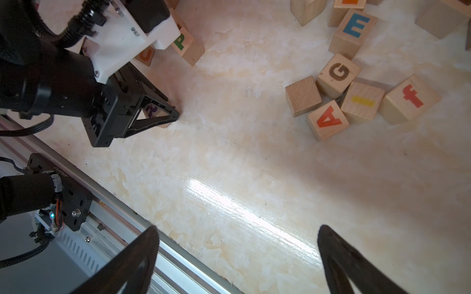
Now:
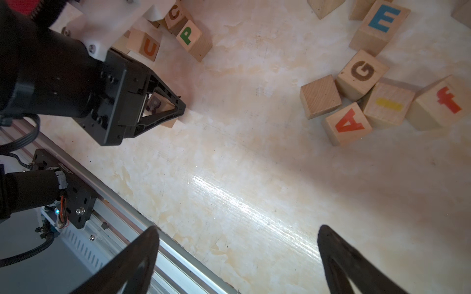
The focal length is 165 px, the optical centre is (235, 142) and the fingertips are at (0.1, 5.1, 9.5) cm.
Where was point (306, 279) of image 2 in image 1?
[296, 268]
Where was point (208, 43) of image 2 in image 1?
[200, 49]
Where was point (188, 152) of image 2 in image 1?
[182, 152]
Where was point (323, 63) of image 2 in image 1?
[306, 66]
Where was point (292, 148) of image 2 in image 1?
[280, 145]
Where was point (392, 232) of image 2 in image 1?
[371, 218]
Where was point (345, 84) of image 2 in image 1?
[325, 84]
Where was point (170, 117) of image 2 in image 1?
[162, 122]
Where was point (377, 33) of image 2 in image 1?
[350, 38]
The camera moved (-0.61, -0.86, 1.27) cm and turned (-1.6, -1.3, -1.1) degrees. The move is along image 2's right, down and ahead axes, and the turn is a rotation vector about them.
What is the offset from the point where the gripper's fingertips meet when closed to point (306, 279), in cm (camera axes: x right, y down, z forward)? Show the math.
Same point in image 1: (296, 268)
Lens distortion: small
With the camera's turn undone = (296, 268) rotated by (1.6, 1.3, 1.1) degrees = (297, 263)
Disparity in y = 263 - 279 = -16 px
Pixels from centre = 263 - 142 = 121 px
Depth = (focal length × move down - pixels from centre × move ahead) / disparity = (165 × (-0.86) - 121 × 1.27) / (-16) = (-141.9 - 153.67) / (-16) = -295.57 / (-16) = 18.5 cm
Right of the camera ≈ 7.9 cm
Down from the camera ≈ 14.4 cm
Offset = (right, down, depth) - fingertips = (7.9, 14.4, 18.5) - (0.1, 5.1, 9.5) = (7.8, 9.3, 9.0) cm
Between the fingers? no
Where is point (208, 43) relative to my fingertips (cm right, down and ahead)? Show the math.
Same point in image 1: (200, 49)
Lens distortion: small
With the camera's turn undone = (200, 49) rotated by (1.6, 1.3, 1.1) degrees = (205, 43)
Disparity in x = 205 - 208 = -3 px, too small to triangulate
Depth ≈ 22.9 cm
Right of the camera ≈ -3.9 cm
Down from the camera ≈ -12.8 cm
Offset = (right, down, depth) - fingertips = (-3.9, -12.8, 22.9) - (0.1, 5.1, 9.5) = (-4.0, -17.9, 13.4) cm
Between the fingers? no
